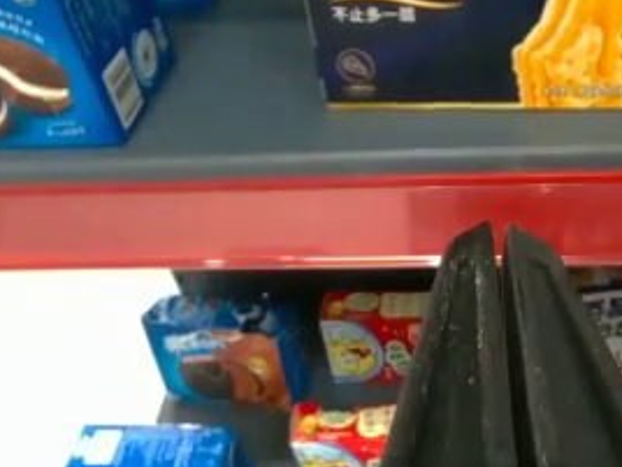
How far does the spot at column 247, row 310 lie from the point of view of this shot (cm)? I'd estimate 66.4 cm.
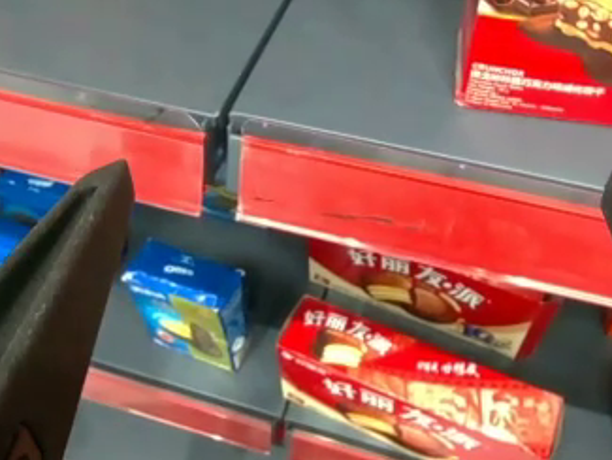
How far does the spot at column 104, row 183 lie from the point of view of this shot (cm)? I'd estimate 11.3 cm.
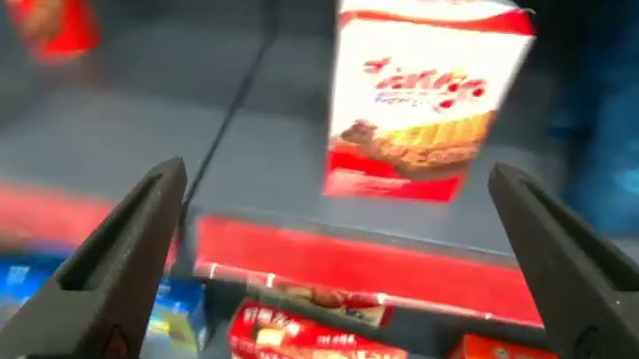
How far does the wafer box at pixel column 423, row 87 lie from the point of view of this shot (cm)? I'd estimate 24.6 cm.
